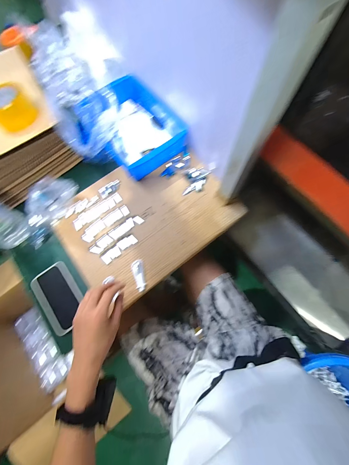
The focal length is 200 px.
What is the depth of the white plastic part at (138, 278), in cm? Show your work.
Edge pixels: (136, 260), (141, 292)
Real span ≈ 8.6 cm
Span in the image = √((141 − 136)² + (292 − 260)²) = 32 px
Distance from the camera = focal length × real span / span in the image = 200 × 8.6 / 32 = 53.8 cm
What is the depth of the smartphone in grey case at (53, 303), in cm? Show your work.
Edge pixels: (40, 273), (71, 330)
Real span ≈ 16.6 cm
Span in the image = √((71 − 40)² + (330 − 273)²) = 65 px
Distance from the camera = focal length × real span / span in the image = 200 × 16.6 / 65 = 51.1 cm
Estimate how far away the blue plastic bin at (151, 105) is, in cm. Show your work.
Edge pixels: (107, 86), (176, 155)
Real span ≈ 30.1 cm
Span in the image = √((176 − 107)² + (155 − 86)²) = 98 px
Distance from the camera = focal length × real span / span in the image = 200 × 30.1 / 98 = 61.4 cm
